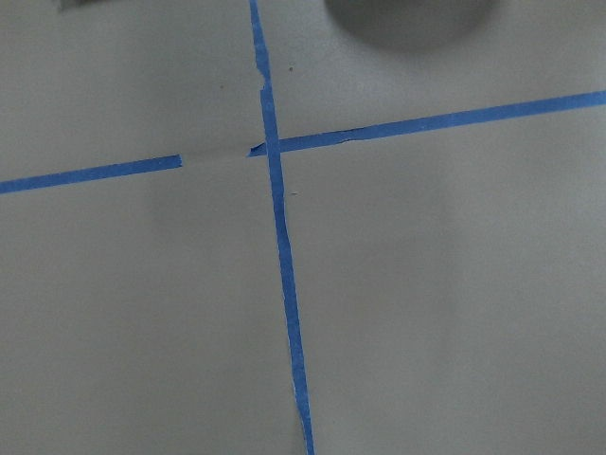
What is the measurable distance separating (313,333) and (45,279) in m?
0.216

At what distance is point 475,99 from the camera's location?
321 millimetres

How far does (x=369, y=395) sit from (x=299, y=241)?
0.124 metres

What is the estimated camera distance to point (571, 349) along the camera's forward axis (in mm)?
308

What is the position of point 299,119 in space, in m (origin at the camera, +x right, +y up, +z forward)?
(-0.003, 0.081, 0.332)

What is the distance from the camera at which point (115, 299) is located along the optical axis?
340 millimetres

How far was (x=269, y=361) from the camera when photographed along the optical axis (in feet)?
1.075

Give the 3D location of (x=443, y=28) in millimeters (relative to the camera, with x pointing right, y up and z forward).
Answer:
(104, 146, 325)

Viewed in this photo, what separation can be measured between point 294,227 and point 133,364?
16.3cm

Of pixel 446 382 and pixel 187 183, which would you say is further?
pixel 187 183

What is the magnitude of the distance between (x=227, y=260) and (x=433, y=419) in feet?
0.623

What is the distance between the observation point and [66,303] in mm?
344

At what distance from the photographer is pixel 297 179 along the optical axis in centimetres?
33.1

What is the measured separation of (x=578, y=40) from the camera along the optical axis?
0.316m

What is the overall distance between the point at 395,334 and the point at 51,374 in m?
0.269

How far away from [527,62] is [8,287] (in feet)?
1.427

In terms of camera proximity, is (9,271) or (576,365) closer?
(576,365)

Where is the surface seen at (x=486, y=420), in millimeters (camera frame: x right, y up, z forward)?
(130, -139, 312)

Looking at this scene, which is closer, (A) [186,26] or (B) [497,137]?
(B) [497,137]

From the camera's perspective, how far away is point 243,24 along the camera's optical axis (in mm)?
339

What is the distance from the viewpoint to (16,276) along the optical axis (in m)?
0.348
